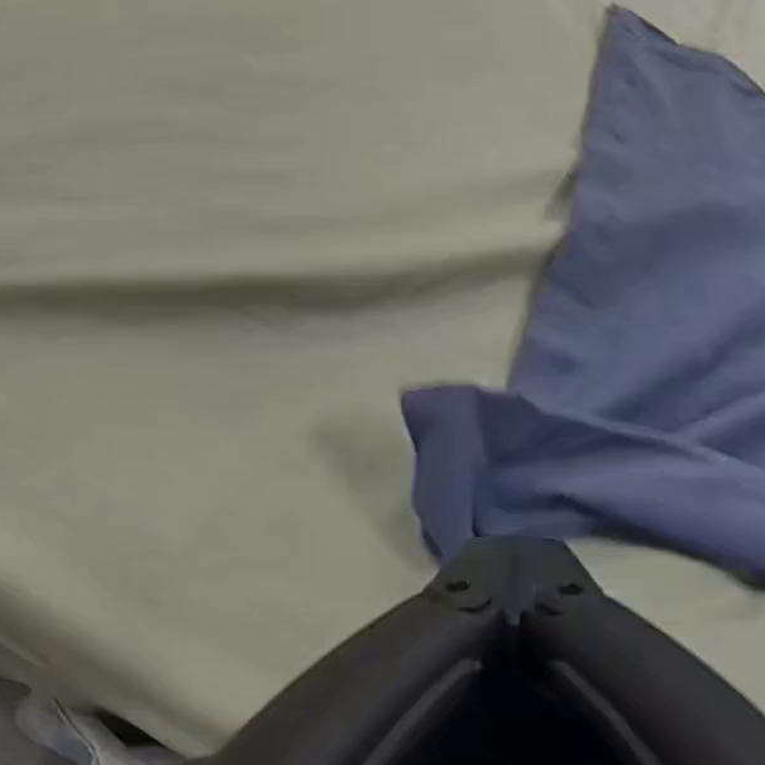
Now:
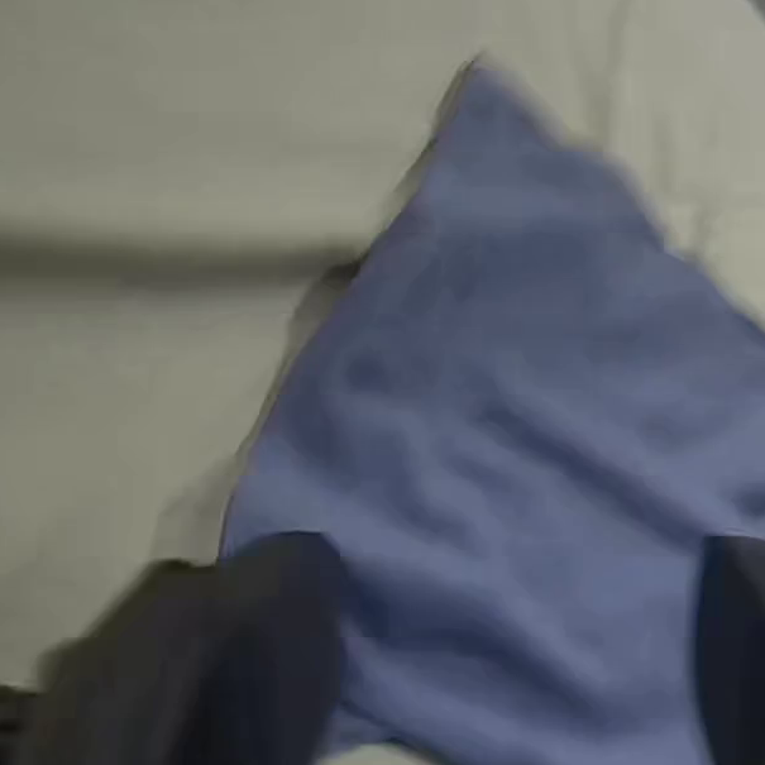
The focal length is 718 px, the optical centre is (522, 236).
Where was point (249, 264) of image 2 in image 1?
[400, 285]
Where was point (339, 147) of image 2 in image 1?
[464, 190]
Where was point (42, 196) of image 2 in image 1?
[231, 253]
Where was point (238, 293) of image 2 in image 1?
[394, 308]
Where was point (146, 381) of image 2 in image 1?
[325, 375]
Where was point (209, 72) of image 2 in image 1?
[347, 151]
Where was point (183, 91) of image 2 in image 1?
[329, 167]
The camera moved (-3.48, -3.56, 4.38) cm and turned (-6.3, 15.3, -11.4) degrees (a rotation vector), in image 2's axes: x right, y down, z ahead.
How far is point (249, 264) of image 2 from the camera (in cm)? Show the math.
Same point in image 1: (400, 285)
Lens distortion: too large to triangulate
Depth ≈ 21.2 cm
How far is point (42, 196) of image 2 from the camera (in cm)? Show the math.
Same point in image 1: (231, 253)
Lens distortion: too large to triangulate
Depth ≈ 16.6 cm
